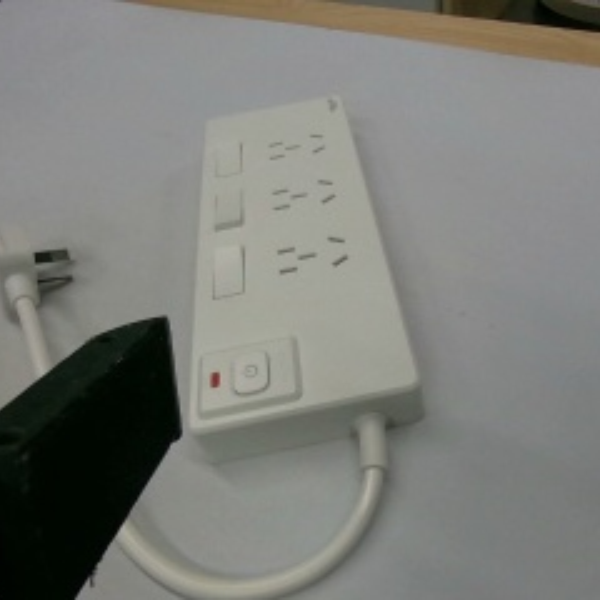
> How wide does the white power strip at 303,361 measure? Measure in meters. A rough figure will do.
0.08
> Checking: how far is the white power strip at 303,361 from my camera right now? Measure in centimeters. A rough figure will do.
21
